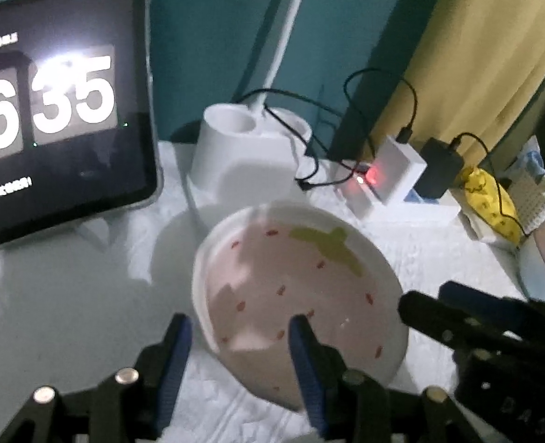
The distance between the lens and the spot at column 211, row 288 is 5.6 in.
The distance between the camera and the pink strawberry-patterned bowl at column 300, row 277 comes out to 7.7 in.
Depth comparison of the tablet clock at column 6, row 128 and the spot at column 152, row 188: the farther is the spot at column 152, row 188.
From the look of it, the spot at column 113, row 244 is 7.0 in from the camera.
